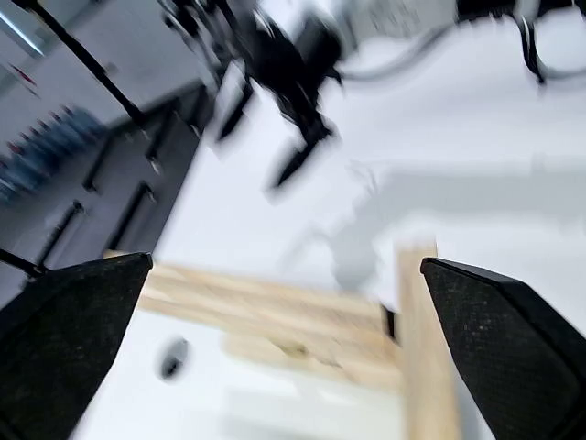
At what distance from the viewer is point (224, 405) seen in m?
0.307

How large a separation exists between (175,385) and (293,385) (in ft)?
0.539

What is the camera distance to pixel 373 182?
1.251 feet

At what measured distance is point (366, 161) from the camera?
40.4 cm

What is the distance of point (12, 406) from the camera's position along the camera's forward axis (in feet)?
0.181

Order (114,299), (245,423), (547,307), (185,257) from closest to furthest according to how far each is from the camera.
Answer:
1. (547,307)
2. (114,299)
3. (245,423)
4. (185,257)

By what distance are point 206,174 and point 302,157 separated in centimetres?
37.7

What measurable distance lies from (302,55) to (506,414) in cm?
26.5

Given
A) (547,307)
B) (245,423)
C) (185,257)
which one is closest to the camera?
(547,307)

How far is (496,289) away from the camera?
6.2cm

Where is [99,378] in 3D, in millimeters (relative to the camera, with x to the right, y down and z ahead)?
(-51, 36, 73)

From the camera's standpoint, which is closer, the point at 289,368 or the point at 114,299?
the point at 114,299

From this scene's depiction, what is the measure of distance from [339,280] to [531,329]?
273 mm

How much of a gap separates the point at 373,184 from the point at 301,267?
150 millimetres

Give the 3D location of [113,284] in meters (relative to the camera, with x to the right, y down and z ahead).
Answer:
(-0.050, 0.012, 0.078)

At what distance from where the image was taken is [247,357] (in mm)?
311

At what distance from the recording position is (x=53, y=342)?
2.38 inches

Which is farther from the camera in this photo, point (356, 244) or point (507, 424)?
point (356, 244)

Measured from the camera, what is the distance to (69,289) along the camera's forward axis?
2.52 inches

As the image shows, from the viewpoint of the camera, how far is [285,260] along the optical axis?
0.379 metres

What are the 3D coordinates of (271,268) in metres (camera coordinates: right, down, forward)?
(-0.029, 0.039, 0.382)

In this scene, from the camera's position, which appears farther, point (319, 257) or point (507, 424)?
point (319, 257)
